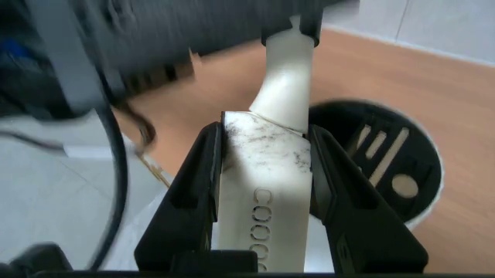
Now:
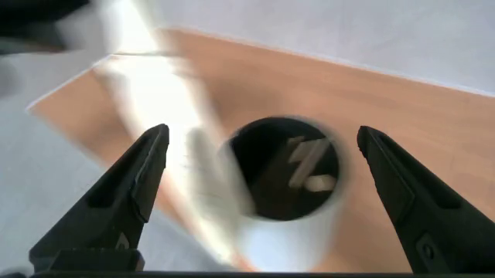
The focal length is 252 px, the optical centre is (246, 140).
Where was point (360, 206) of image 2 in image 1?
hidden
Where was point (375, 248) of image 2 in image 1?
[437, 259]
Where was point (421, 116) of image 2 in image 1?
[492, 109]
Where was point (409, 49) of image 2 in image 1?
[486, 27]
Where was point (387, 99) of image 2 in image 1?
[448, 87]
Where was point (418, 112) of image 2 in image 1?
[487, 103]
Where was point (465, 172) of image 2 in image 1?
out of view
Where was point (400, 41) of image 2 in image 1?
[475, 17]
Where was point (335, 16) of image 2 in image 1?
out of view
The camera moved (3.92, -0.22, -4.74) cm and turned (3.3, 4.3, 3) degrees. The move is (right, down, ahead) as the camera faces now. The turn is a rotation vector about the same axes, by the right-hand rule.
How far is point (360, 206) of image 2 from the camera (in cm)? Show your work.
Same point in image 1: hidden, so can't triangulate
Depth by eye ≈ 45.2 cm
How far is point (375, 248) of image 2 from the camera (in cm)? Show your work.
Same point in image 1: (437, 259)
Lens distortion: small
Corrected for the turn = (437, 259) rotated by (-3.3, -4.3, -3) degrees = (419, 261)
Disparity in x = 419 - 375 = 44 px
Pixels from centre = 419 - 246 = 173 px
Depth = (focal length × move right - pixels from centre × move ahead) / disparity = (252 × 3.92 - 173 × (-4.74)) / 44 = (987.84 - (-820.02)) / 44 = 1807.86 / 44 = 41.1 cm
